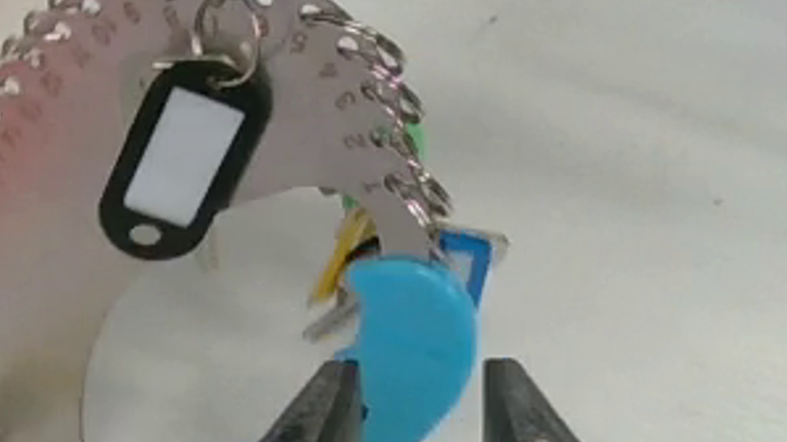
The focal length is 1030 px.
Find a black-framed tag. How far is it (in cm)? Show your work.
Location: (198, 124)
Opposite edges: (130, 130), (236, 183)
Size in the image = √((236 - 130)² + (183 - 130)²) = 119 px
True size ≈ 2.2 cm
Distance from the camera = focal length × true size / size in the image = 1030 × 2.2 / 119 = 19.0 cm
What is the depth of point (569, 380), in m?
0.300
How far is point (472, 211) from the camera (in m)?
0.332
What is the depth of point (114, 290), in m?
0.223
